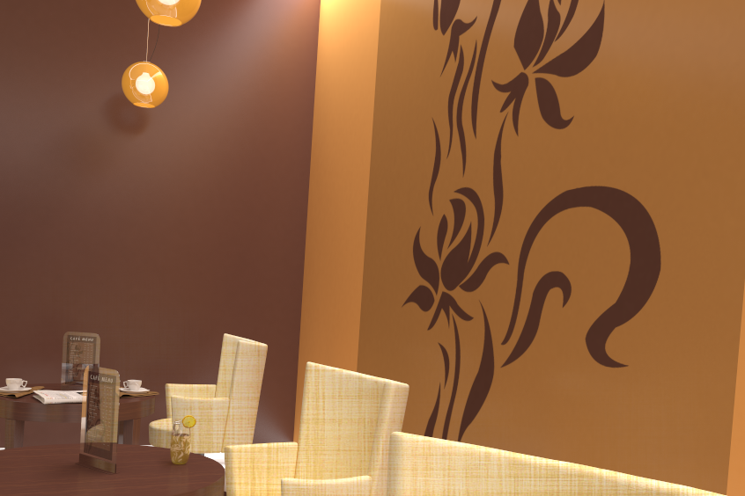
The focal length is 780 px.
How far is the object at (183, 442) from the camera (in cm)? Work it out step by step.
Edges: (187, 415), (178, 464)
Physical span ≈ 17.8 cm
Span in the image = √((187 − 178)² + (464 − 415)²) = 50 px
Depth = focal length × physical span / span in the image = 780 × 17.8 / 50 = 277.7 cm
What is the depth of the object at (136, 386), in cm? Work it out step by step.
Edges: (120, 390), (148, 389)
Physical span ≈ 16.3 cm
Span in the image = √((148 − 120)² + (390 − 389)²) = 28 px
Depth = focal length × physical span / span in the image = 780 × 16.3 / 28 = 454.1 cm
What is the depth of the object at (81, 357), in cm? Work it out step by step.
Edges: (79, 331), (79, 385)
Physical span ≈ 29.9 cm
Span in the image = 385 − 331 = 54 px
Depth = focal length × physical span / span in the image = 780 × 29.9 / 54 = 431.9 cm
